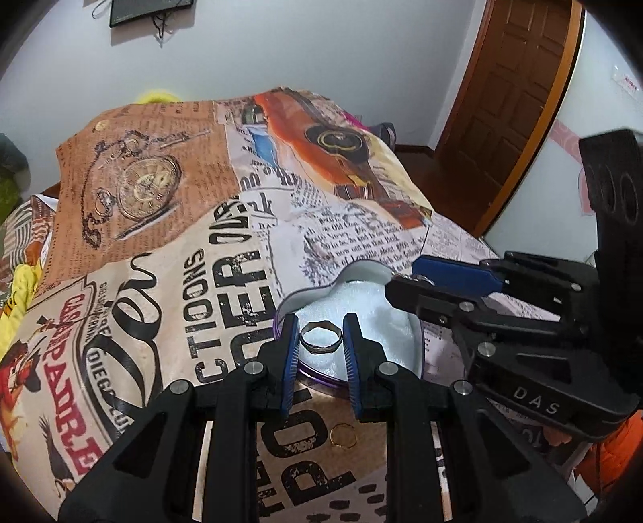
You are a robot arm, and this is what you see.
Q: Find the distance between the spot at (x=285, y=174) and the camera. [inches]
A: about 14.3 inches
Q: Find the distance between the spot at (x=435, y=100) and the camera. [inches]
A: about 60.8 inches
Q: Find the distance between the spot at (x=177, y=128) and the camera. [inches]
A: about 15.1 inches
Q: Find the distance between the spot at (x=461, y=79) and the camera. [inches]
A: about 52.2 inches
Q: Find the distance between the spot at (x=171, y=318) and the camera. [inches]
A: about 6.2 inches
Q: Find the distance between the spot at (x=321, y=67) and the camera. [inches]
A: about 42.4 inches
